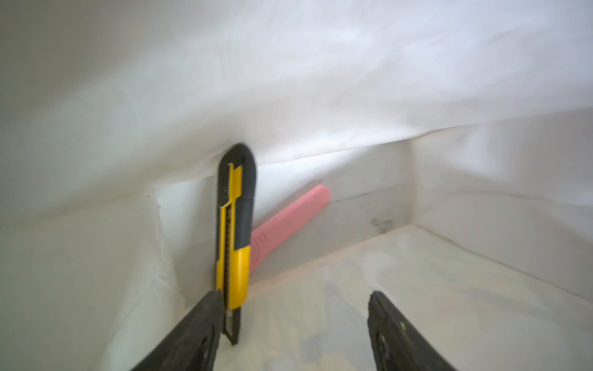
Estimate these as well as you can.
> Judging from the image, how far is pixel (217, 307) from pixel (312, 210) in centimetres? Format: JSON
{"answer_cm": 16.5}
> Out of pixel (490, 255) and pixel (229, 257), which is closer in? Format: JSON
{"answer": "pixel (229, 257)"}
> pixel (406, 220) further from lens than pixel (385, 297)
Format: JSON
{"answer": true}
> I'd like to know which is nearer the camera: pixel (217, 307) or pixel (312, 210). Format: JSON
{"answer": "pixel (217, 307)"}
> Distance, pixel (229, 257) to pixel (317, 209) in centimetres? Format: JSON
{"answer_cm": 11.6}
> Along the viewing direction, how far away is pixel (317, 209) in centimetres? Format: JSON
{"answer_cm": 24.5}
